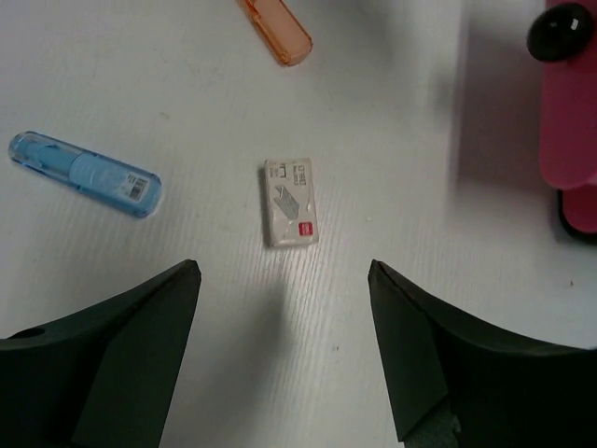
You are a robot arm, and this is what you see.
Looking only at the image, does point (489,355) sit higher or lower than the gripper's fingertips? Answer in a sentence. Point (489,355) is lower in the image.
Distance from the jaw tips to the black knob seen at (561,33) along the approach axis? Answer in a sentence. Along where the gripper points, the separation between its tips and the black knob seen at (561,33) is 0.131 meters.
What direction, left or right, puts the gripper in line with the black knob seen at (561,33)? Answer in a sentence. In this image, the black knob seen at (561,33) sits on the gripper's right.
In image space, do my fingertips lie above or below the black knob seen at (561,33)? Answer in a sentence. In the photo, the fingertips are below the black knob seen at (561,33).
